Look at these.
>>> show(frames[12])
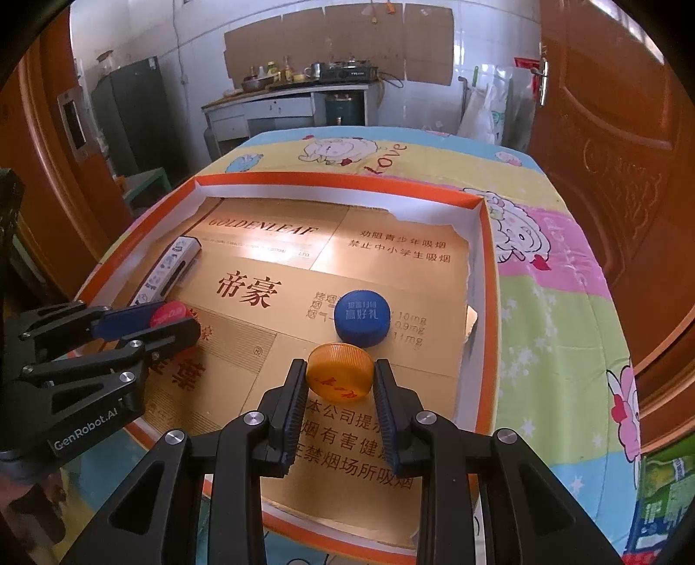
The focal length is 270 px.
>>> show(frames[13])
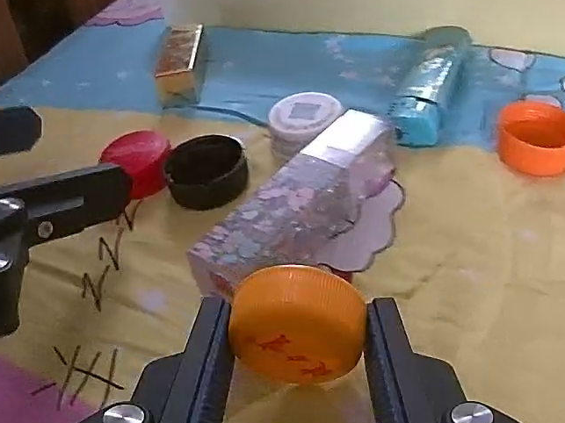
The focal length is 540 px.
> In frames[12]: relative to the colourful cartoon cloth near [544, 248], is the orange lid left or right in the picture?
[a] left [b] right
[a]
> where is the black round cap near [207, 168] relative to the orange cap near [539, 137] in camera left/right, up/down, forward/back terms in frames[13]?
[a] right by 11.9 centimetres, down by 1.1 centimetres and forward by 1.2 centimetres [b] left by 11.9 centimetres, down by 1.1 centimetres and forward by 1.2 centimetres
[b]
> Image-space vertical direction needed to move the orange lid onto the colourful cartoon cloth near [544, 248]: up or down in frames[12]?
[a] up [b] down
[a]
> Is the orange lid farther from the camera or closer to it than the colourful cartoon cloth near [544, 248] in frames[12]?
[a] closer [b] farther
[a]
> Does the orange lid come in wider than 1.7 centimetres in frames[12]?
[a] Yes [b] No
[a]
